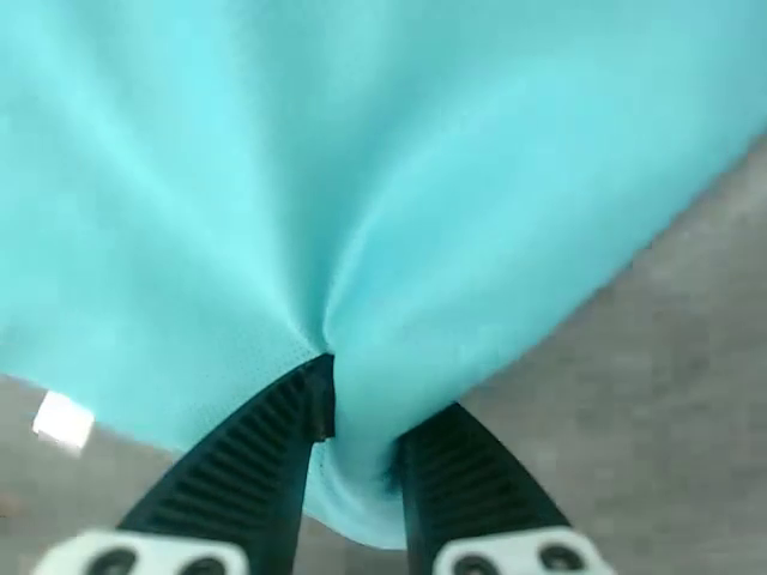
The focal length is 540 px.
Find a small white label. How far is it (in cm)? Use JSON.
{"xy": [64, 421], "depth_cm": 17.2}
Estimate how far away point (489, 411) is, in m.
0.144
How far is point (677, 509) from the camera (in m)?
0.151
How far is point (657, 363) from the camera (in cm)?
12.9
